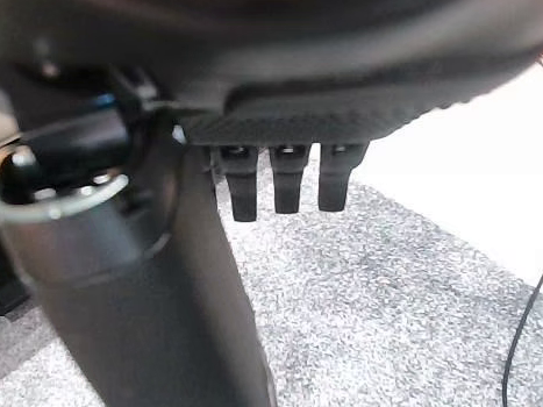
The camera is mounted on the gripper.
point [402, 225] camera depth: 0.52 meters
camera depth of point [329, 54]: 0.07 meters
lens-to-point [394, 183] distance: 0.58 meters
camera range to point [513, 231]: 0.50 meters
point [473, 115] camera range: 0.67 meters
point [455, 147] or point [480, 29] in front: point [480, 29]
